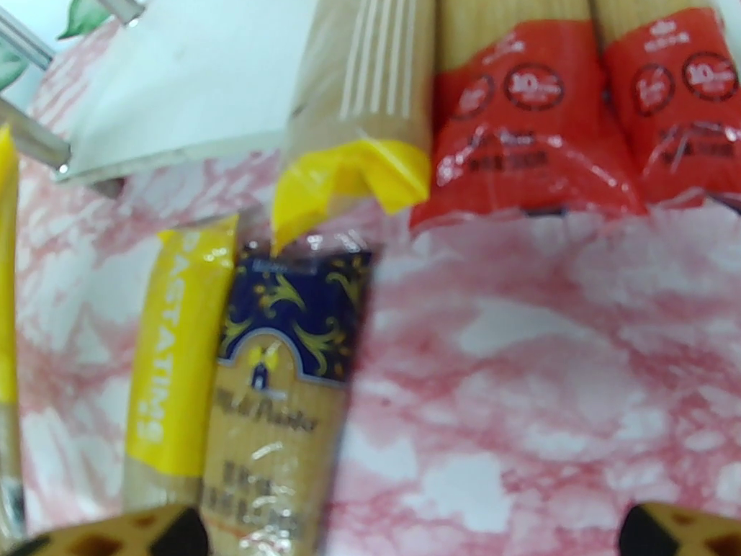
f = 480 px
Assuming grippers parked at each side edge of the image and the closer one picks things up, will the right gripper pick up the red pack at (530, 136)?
Yes
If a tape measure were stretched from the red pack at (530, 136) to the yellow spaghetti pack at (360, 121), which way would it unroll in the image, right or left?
Left
